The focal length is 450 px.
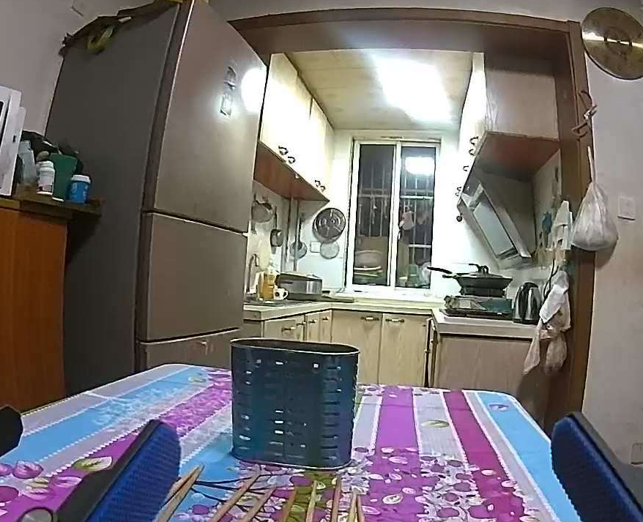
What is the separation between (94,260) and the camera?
120.6cm

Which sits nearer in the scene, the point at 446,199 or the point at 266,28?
the point at 266,28

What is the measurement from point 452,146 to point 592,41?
235.2 cm

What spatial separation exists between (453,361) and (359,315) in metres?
1.63

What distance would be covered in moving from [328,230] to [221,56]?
2.64m

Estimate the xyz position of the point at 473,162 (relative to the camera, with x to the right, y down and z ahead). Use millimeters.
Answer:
(828, -555, 2352)

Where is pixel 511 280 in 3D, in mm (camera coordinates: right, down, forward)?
(1087, 103, 2422)

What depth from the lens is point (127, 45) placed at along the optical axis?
1.26m

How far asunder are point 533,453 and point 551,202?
72.57 inches

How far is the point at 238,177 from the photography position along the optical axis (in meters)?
1.56

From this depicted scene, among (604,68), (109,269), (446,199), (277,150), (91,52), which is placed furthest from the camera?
(446,199)

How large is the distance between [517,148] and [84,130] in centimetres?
188.5

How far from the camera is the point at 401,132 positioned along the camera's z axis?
12.825 feet

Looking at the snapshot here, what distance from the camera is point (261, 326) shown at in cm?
206.4

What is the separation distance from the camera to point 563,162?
173.8 centimetres

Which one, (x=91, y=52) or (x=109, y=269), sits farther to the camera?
(x=91, y=52)

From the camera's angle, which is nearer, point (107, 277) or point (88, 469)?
point (88, 469)

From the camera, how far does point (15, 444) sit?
139mm

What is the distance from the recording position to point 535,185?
2347 mm

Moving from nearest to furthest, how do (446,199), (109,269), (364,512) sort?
(364,512)
(109,269)
(446,199)

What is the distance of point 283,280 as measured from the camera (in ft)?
11.14

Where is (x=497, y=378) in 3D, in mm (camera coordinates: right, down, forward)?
(753, 499, 1782)

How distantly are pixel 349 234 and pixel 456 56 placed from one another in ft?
6.38
